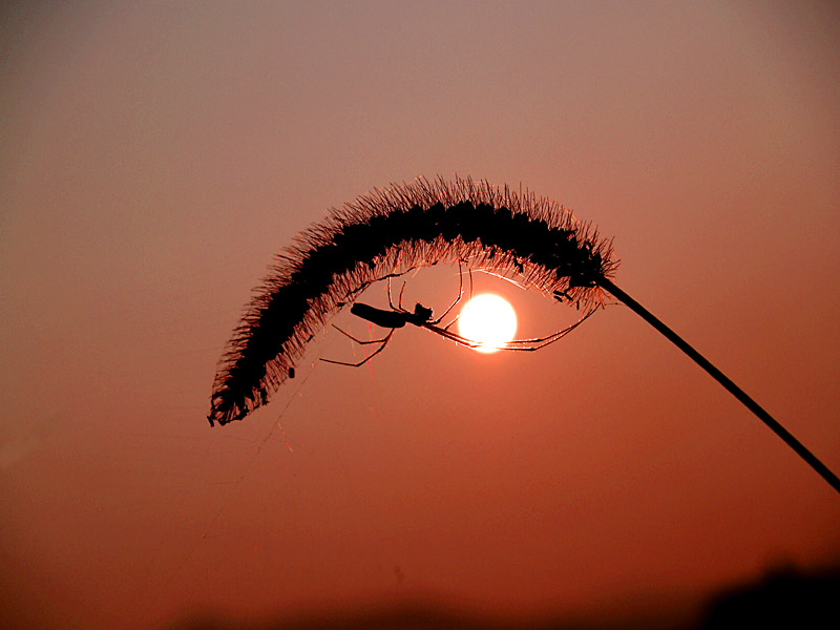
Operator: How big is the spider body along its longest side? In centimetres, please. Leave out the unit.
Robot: 1.1
